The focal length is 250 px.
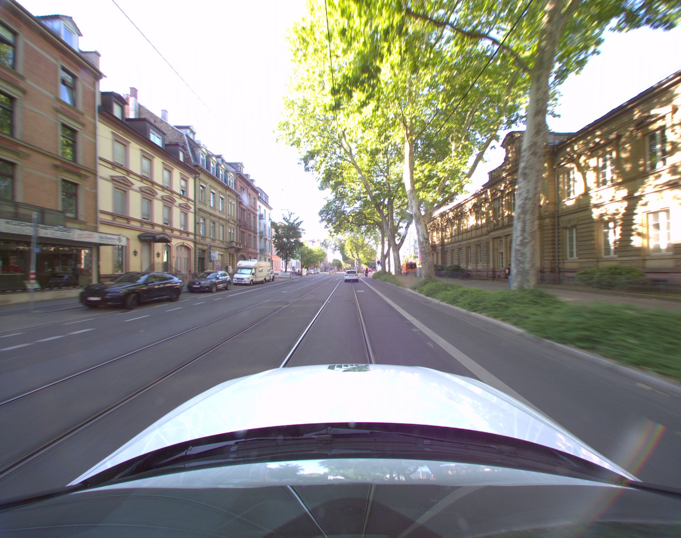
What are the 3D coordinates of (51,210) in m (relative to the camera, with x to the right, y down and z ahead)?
(-15.15, -2.92, 13.12)

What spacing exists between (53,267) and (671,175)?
3435cm

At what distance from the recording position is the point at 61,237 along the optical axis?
13.1m

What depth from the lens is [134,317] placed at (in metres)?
9.12

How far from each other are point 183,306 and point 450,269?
1157 inches

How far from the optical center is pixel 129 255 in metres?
19.4

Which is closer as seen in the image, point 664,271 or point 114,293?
point 114,293

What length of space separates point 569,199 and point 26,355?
1052 inches

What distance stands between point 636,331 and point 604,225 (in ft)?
56.8

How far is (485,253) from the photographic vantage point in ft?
95.8

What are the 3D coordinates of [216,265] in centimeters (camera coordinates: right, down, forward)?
(-1673, -29, 3313)

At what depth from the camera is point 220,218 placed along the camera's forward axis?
33503mm

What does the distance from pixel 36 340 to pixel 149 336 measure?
291 cm

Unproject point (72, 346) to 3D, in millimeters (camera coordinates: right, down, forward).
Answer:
(-5897, 1677, 5507)

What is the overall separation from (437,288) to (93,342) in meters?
13.2

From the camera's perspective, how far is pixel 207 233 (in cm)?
3064

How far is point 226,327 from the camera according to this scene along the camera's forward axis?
675cm

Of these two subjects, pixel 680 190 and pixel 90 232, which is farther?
pixel 90 232

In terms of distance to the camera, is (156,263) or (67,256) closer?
(67,256)

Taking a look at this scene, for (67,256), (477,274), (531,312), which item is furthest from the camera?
(477,274)

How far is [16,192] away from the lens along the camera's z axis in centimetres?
1285

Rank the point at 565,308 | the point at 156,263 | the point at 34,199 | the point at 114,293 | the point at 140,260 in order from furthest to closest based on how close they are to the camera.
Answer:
the point at 156,263, the point at 140,260, the point at 34,199, the point at 114,293, the point at 565,308

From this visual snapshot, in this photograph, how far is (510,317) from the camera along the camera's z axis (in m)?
7.00
